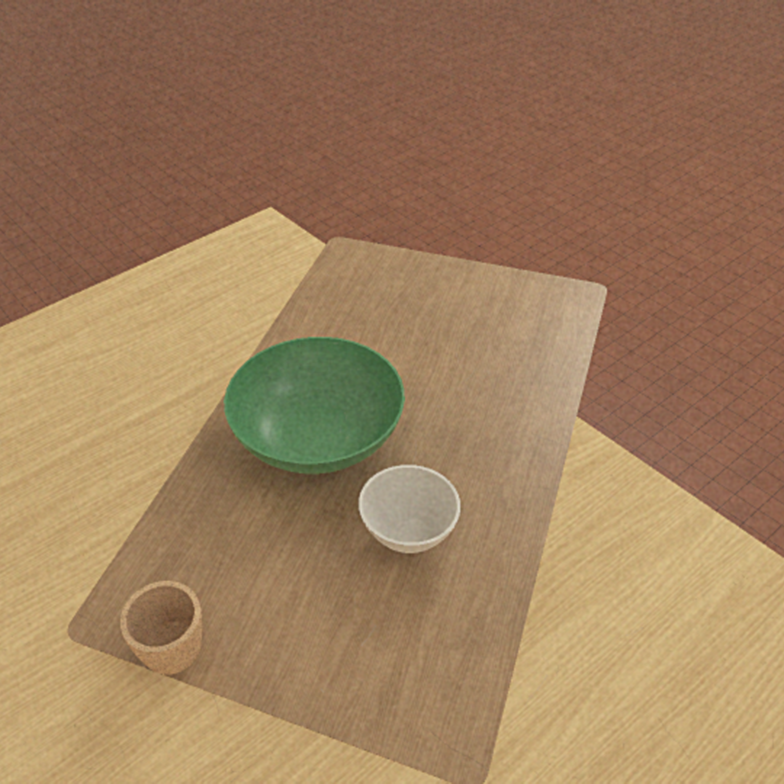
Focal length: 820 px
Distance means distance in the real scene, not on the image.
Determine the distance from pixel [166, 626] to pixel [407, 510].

About 25.9 centimeters

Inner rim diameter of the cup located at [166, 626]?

About 5.9 centimeters

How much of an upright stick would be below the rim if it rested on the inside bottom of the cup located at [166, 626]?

About 4.9 centimeters

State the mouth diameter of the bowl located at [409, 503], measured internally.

About 9.0 centimeters

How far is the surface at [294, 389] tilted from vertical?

About 55°

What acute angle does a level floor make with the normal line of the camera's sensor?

About 44°

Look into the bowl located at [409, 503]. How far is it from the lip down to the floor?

About 4.7 centimeters

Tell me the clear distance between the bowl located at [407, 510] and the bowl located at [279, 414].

About 2.7 centimeters

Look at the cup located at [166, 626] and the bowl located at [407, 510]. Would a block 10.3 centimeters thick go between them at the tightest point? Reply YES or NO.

YES

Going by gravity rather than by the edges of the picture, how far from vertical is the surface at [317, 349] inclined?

About 20°

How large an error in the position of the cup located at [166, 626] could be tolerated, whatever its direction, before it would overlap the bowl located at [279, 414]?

About 15.8 centimeters

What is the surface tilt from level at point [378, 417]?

About 40°

